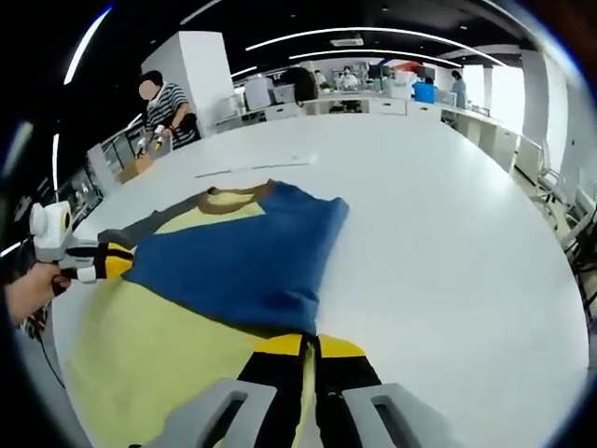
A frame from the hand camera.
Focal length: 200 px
### Where along the depth axis is the surface at (145, 271), counting from the camera?
(a) 49 mm
(b) 183 mm
(c) 95 mm
(d) 352 mm
b

### Say the depth of the surface at (156, 147).
(a) 625 mm
(b) 1019 mm
b

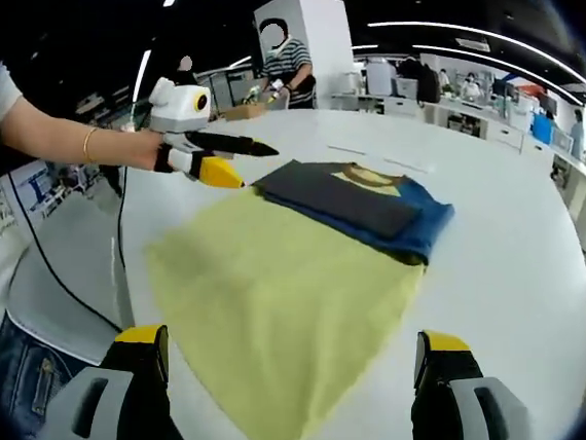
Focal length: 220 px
### Where along the depth axis is the surface at (340, 173), counting from the camera?
(a) 432 mm
(b) 298 mm
(c) 206 mm
(d) 625 mm
a

### Say the depth of the surface at (171, 226).
(a) 225 mm
(b) 137 mm
(c) 369 mm
c

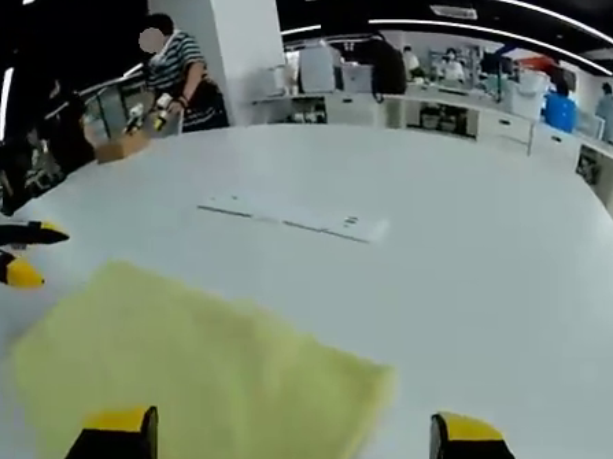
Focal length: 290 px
### Where along the depth axis is the surface at (439, 291), counting from the camera?
(a) 143 mm
(b) 243 mm
(c) 414 mm
b

### Say the depth of the surface at (347, 432).
(a) 136 mm
(b) 59 mm
(c) 90 mm
(d) 207 mm
a

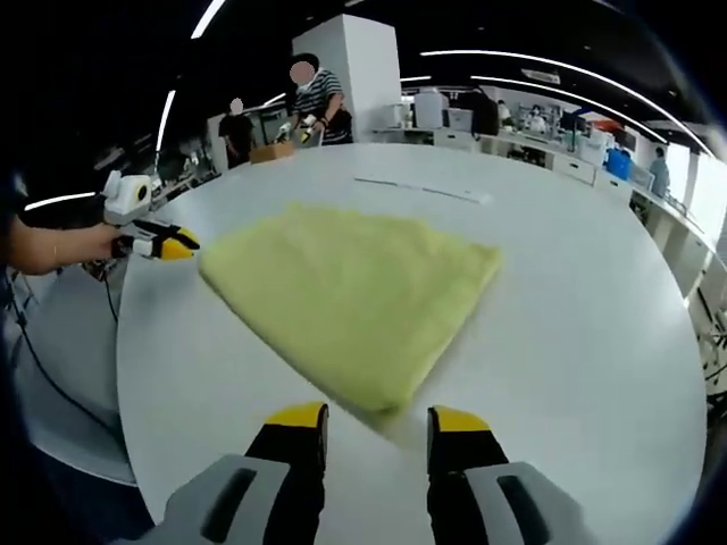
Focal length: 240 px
### Where along the depth axis is the surface at (462, 160), counting from the camera?
(a) 301 mm
(b) 619 mm
(c) 1270 mm
(d) 2607 mm
b

### Say the depth of the surface at (539, 248).
(a) 394 mm
(b) 241 mm
b

